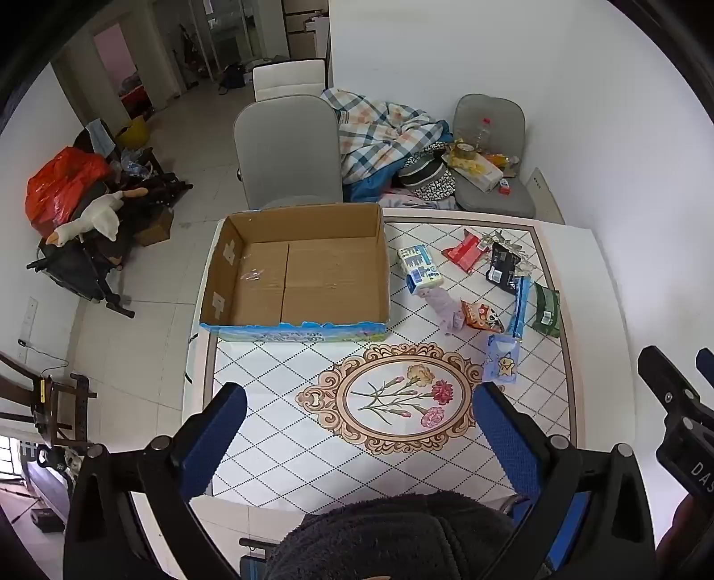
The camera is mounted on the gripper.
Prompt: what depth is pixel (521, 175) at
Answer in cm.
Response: 108.5 centimeters

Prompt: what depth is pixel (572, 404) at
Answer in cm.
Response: 43.3 centimeters

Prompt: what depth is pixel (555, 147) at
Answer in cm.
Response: 77.9 centimeters

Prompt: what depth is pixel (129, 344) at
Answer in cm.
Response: 117.6 centimeters

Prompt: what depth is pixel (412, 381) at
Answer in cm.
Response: 47.5 centimeters

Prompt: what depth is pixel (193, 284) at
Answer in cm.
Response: 132.4 centimeters

